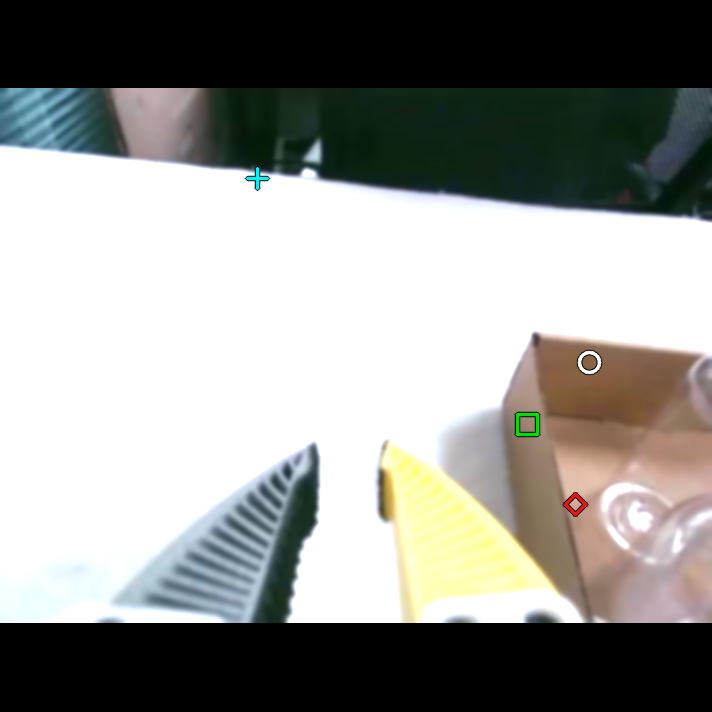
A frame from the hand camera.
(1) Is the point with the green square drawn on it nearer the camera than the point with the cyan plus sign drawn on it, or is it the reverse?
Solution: point with the green square drawn on it
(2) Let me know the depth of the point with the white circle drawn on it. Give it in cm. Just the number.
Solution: 24.0
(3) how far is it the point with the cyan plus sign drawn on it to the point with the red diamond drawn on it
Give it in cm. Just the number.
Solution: 34.5
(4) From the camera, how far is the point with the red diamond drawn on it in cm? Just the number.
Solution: 23.0
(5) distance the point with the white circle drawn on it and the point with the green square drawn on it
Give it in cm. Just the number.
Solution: 4.7
